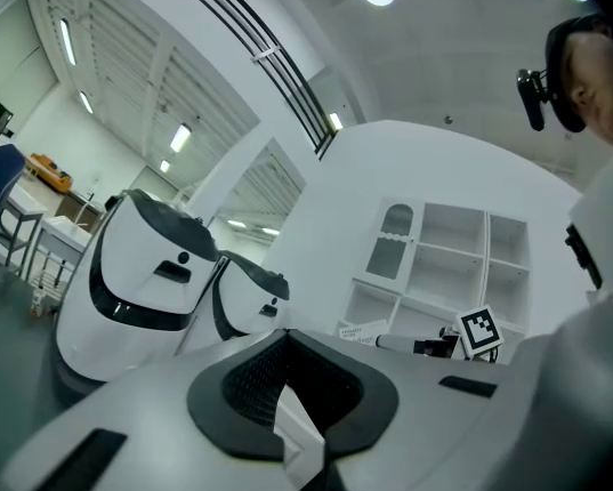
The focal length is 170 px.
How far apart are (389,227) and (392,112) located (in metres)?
4.31

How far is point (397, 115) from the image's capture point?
3478mm

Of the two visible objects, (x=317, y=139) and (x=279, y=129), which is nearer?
(x=279, y=129)

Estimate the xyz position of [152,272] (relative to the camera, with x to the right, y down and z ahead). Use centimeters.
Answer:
(-56.9, 10.4, 49.2)

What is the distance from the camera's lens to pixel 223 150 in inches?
97.13

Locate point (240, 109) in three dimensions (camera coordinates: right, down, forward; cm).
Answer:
(-63.7, -139.9, 139.4)

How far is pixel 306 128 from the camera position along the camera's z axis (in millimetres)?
2174

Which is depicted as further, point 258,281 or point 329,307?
point 329,307

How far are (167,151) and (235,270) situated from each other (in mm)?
4276

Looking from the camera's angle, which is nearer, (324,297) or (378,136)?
(324,297)

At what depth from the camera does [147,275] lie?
0.48 metres

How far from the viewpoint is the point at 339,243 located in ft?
4.91

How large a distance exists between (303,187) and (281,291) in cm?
161.2

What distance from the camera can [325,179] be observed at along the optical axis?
2.05 metres

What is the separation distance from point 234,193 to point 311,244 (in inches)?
124.16

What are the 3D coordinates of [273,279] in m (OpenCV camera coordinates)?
(-0.208, 0.216, 1.068)

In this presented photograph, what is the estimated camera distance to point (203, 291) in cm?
96.3

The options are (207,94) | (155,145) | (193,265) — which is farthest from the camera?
(155,145)

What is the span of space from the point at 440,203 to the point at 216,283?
149.5 centimetres

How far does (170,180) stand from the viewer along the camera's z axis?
15.291 feet

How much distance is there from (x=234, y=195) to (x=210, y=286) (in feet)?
11.98

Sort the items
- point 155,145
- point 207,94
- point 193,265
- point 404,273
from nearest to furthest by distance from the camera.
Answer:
point 193,265 < point 404,273 < point 207,94 < point 155,145

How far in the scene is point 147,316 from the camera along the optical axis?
49.3 cm
